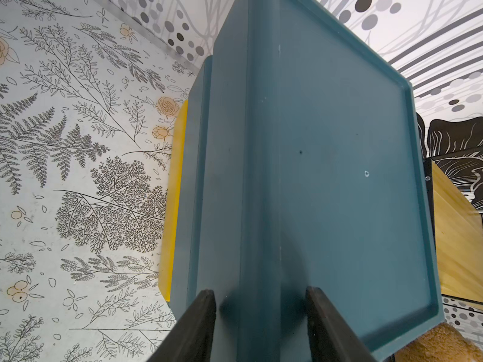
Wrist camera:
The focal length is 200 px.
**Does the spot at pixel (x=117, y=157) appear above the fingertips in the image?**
Yes.

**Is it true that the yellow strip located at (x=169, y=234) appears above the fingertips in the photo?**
Yes.

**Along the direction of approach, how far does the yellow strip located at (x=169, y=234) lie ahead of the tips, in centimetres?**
11 centimetres.

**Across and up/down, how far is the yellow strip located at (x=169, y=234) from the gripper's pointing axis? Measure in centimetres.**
Left by 9 centimetres, down by 6 centimetres.

